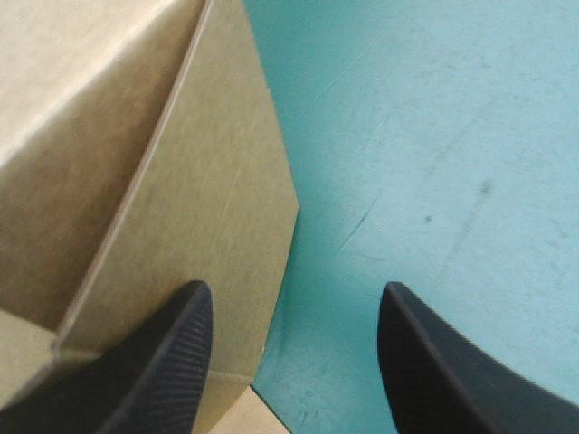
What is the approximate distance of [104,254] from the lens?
0.284 feet

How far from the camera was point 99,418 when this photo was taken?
0.204 feet

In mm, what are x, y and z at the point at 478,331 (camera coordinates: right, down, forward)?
(104, 74, 247)

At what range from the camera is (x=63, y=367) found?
8.2cm

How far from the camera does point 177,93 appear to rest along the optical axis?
0.097m

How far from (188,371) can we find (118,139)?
0.053 m

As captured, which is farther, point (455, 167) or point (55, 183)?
point (455, 167)

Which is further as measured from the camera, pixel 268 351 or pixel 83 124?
pixel 268 351

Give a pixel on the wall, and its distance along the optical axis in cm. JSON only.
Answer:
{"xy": [182, 190], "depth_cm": 10.9}

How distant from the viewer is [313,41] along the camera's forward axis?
299 millimetres

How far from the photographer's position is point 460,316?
250mm

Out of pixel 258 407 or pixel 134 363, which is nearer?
pixel 134 363

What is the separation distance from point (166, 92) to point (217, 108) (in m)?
0.024

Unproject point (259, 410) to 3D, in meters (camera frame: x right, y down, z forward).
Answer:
(-0.017, 0.124, 0.260)

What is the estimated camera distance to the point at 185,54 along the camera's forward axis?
0.099m

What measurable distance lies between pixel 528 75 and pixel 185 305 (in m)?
0.256

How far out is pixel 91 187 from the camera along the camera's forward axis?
84mm

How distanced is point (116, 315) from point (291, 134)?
210 mm
